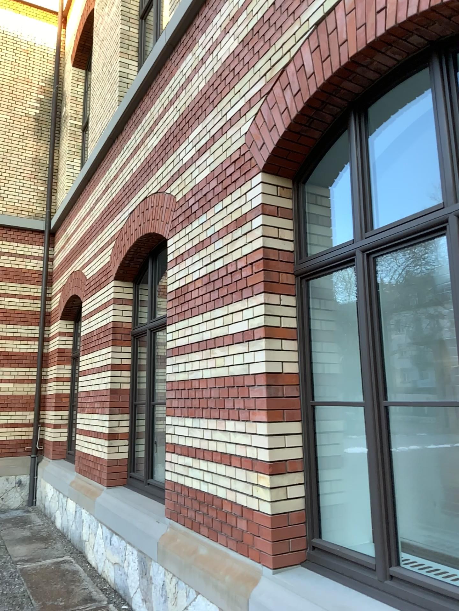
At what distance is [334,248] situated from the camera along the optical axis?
301 cm

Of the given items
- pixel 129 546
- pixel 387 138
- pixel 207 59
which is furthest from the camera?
pixel 129 546

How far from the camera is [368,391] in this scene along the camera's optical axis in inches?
99.1

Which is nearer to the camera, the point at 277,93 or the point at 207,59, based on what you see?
the point at 277,93

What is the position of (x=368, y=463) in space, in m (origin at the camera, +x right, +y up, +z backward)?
(0.69, -0.81, -2.51)

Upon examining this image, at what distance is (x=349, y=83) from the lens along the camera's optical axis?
271 cm

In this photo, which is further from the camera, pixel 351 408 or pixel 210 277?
pixel 210 277

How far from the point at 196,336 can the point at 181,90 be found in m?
2.30

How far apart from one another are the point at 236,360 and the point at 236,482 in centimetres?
75

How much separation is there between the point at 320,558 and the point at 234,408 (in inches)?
38.8

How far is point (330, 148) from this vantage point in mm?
3105

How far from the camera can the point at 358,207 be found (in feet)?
10.6

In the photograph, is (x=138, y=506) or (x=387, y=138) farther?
(x=138, y=506)

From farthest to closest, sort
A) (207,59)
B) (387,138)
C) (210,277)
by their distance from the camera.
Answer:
(207,59) → (210,277) → (387,138)

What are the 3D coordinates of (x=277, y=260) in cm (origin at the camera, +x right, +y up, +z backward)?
(30, 24, -309)

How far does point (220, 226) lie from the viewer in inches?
143

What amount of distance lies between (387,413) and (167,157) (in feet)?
10.5

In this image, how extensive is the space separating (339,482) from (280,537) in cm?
59

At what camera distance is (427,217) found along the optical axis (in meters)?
2.32

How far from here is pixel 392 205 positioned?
359 centimetres

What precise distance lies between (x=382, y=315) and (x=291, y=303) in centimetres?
58

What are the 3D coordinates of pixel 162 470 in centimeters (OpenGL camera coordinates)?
(-56, -146, -432)

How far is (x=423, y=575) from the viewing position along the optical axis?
231 centimetres
